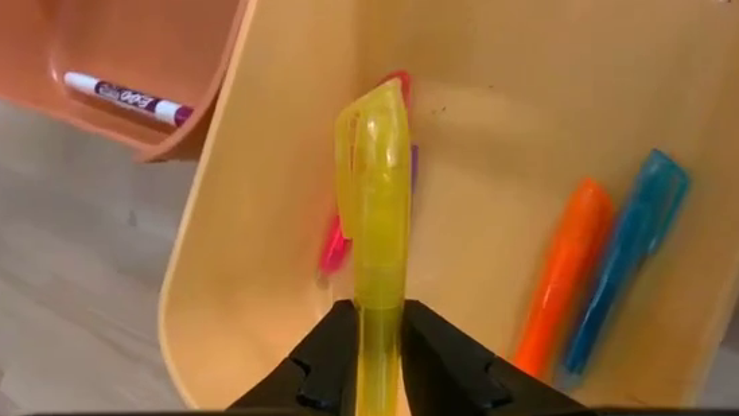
Suppose a grasp at the current spot misses the light blue marker at (626, 256). Seen from the camera, which side of the light blue marker at (626, 256) did the empty grasp land on, right or left?
Options: left | right
left
If the photo is flipped horizontally, on which side of the orange marker at (559, 280) would the slim yellow marker at (374, 256) appear: left or right?
Options: right | left
right
If a tool must reach the orange marker at (559, 280) from the side facing the slim yellow marker at (374, 256), is that right or left, from the camera's view?
Options: right | left
left
